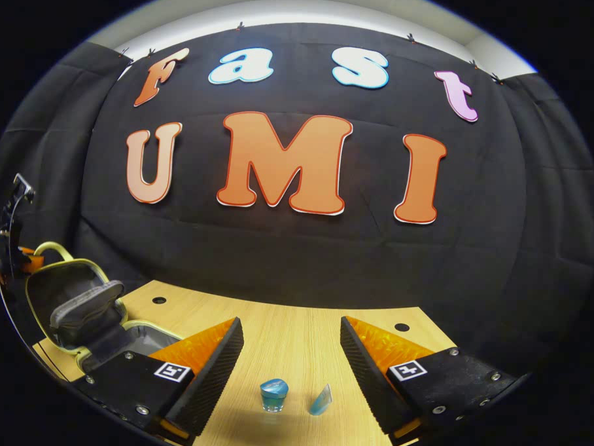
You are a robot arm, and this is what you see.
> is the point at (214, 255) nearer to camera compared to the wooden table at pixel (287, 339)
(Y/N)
N.
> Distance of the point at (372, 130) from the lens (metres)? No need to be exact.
0.50 m.
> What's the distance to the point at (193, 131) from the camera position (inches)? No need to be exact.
21 in.
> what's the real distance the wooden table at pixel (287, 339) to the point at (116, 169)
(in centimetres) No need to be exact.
91 cm.
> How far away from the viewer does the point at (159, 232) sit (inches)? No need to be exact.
24 in.
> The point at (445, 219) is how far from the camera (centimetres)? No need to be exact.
54 cm.
